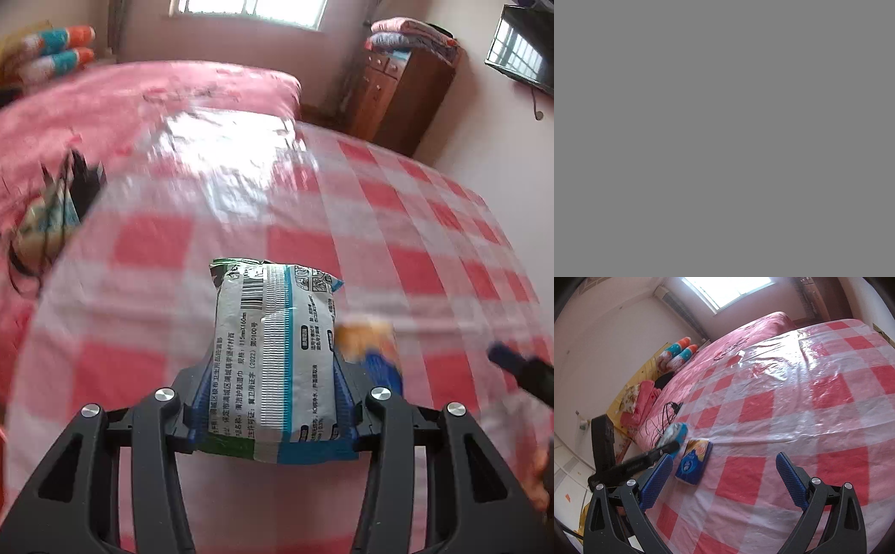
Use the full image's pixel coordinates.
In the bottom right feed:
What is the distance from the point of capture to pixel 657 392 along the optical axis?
1654mm

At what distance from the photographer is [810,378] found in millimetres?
159

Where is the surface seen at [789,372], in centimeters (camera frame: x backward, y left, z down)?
(-19.7, -10.9, -7.7)

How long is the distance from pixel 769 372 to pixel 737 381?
7.9 centimetres

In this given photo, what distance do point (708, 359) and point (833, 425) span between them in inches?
44.71

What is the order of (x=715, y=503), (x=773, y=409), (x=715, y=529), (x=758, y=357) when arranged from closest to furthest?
(x=715, y=529) < (x=715, y=503) < (x=773, y=409) < (x=758, y=357)

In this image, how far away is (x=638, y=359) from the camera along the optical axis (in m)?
1.81

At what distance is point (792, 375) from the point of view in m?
0.19

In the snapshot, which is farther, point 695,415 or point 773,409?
point 695,415

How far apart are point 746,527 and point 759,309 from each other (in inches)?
107.70

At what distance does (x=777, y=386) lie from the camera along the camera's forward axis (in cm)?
19.6

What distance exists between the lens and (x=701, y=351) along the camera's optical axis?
195.1 centimetres

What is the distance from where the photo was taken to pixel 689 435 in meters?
0.27

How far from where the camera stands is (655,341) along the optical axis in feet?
6.65

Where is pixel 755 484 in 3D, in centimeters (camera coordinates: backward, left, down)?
(-12.5, -3.2, 7.1)

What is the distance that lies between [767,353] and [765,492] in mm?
296

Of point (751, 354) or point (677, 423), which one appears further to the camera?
point (751, 354)

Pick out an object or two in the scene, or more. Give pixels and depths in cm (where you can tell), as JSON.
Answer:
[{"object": "held pack", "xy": [675, 432], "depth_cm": 21.9}, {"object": "pink bed", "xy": [745, 332]}]
